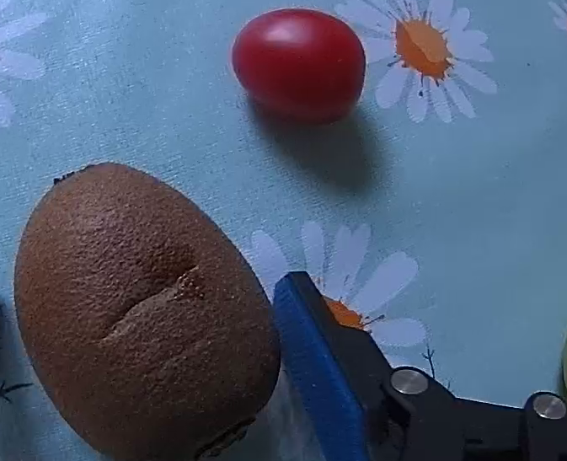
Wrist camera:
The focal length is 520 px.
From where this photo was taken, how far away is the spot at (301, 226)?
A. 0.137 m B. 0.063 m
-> A.
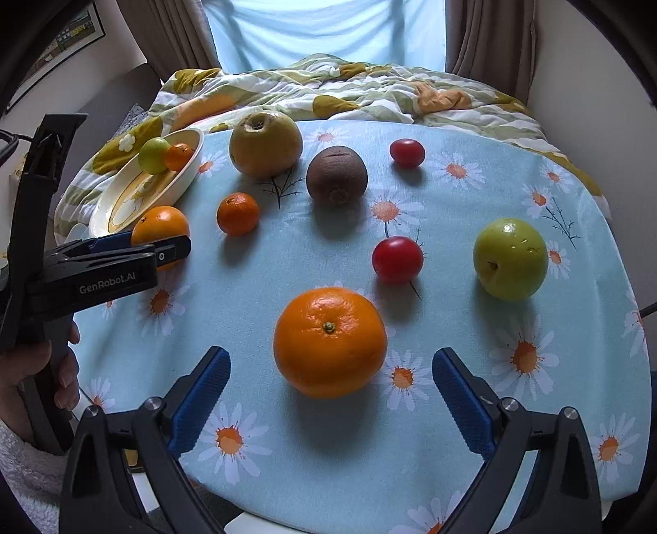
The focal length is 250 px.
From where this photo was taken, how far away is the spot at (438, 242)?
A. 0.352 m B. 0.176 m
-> B.
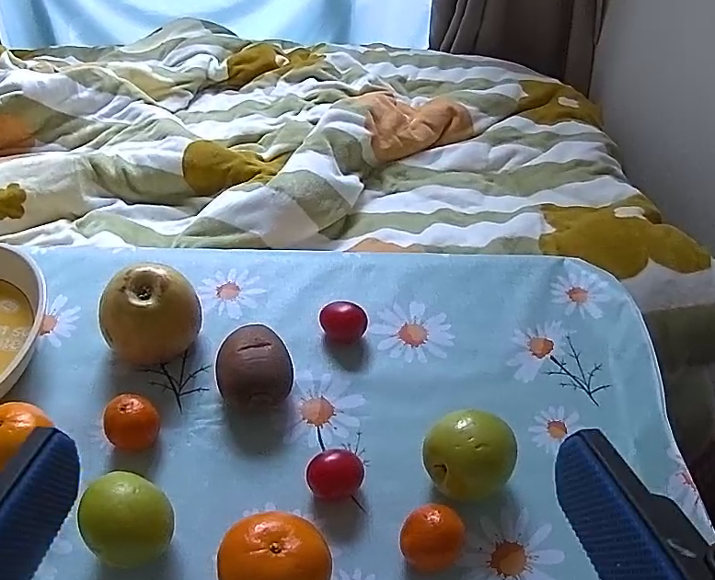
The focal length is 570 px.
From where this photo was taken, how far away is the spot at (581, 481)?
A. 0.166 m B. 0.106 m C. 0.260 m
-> B.
